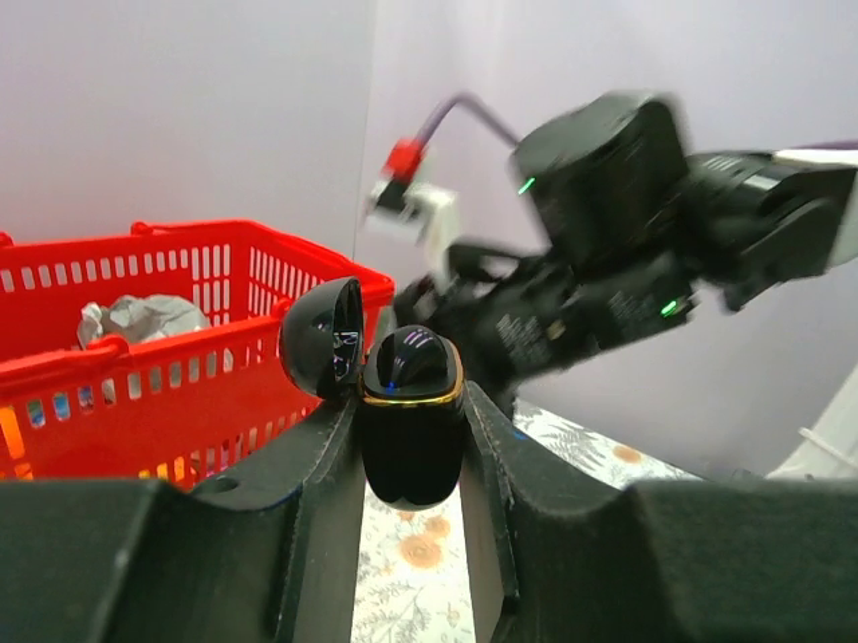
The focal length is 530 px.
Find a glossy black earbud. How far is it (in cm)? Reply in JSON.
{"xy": [323, 324], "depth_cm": 10.1}
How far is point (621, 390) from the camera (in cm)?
80.9
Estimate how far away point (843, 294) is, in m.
0.618
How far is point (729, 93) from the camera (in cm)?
63.2
